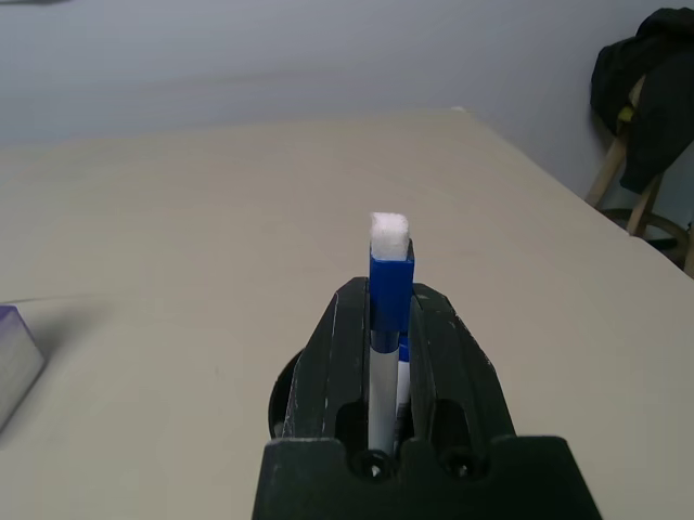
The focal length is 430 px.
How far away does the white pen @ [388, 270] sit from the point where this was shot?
12.4 cm.

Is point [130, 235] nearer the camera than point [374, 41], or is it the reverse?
Point [130, 235].

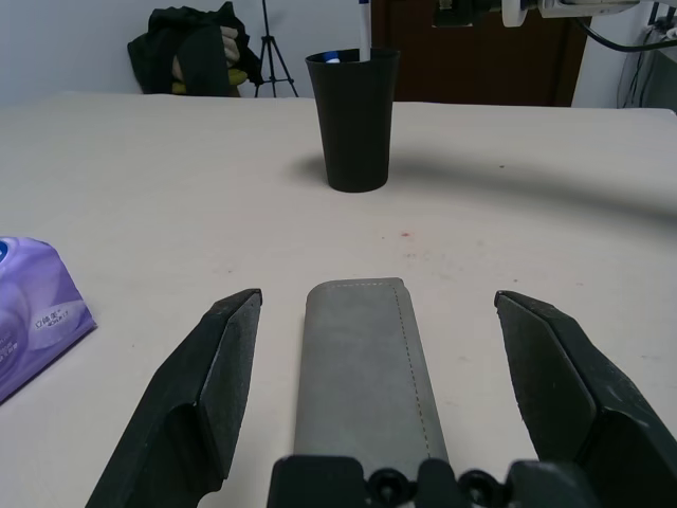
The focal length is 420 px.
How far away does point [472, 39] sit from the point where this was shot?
185.9 cm.

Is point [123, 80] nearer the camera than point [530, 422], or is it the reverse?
Point [530, 422].

